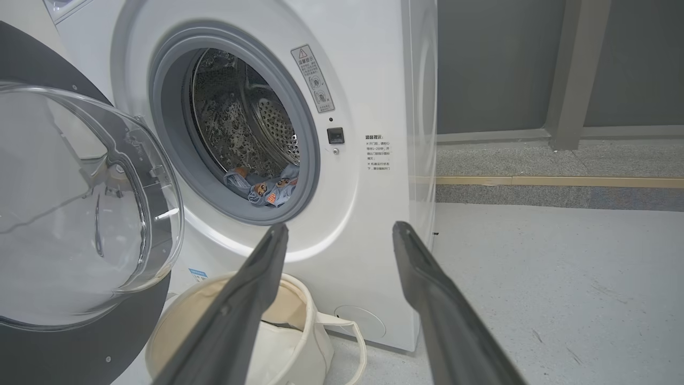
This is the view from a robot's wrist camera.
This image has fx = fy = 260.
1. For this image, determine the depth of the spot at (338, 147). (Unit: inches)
About 15.1 inches.
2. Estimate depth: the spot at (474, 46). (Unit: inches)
About 38.4 inches.
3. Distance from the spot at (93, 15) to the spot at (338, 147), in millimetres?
About 451 millimetres.
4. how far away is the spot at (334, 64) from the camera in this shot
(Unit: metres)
About 0.310 metres.
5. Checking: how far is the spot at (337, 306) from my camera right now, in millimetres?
About 539 millimetres.
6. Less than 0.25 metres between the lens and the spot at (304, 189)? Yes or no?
No.
